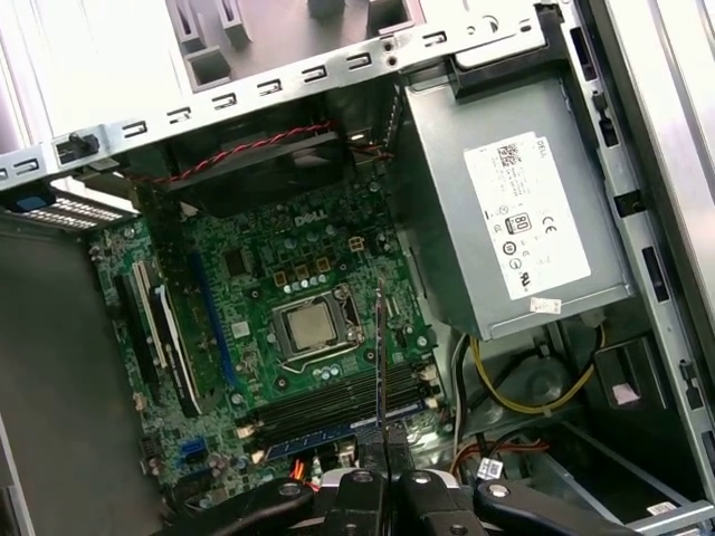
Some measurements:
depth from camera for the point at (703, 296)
202mm

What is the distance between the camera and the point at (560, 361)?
367mm

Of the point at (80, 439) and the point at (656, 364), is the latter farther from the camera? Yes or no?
No

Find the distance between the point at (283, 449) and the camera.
337mm

